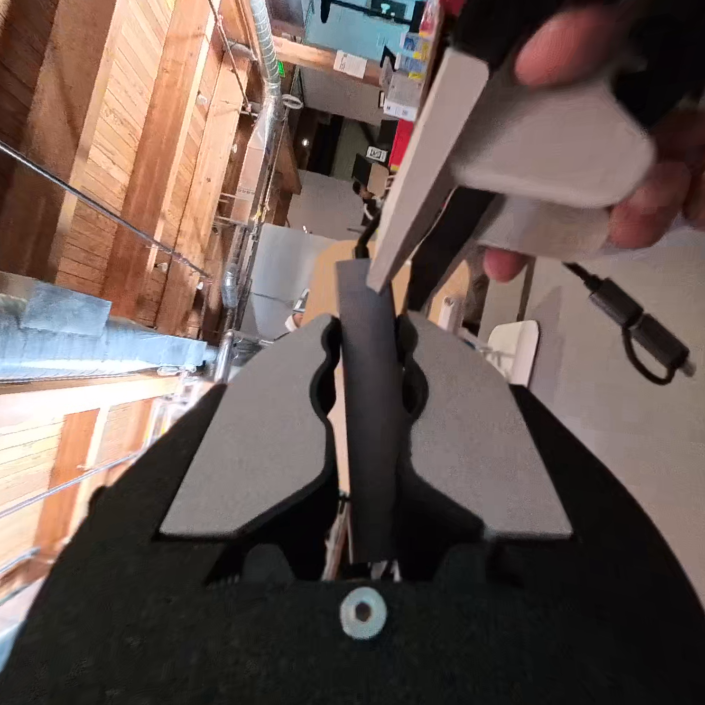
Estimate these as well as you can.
Question: Of the spot at column 449, row 10 and the spot at column 113, row 120, which has the smaller depth?
Answer: the spot at column 449, row 10

Question: Compare the depth of the spot at column 59, row 229 and the spot at column 509, row 52; which is closer to the camera?
Answer: the spot at column 509, row 52

Question: Is the spot at column 114, row 493 further back in the scene than the spot at column 47, row 87?
Answer: nope

Question: how far is it the spot at column 114, row 493 to the spot at column 509, row 52
Answer: around 0.13 meters

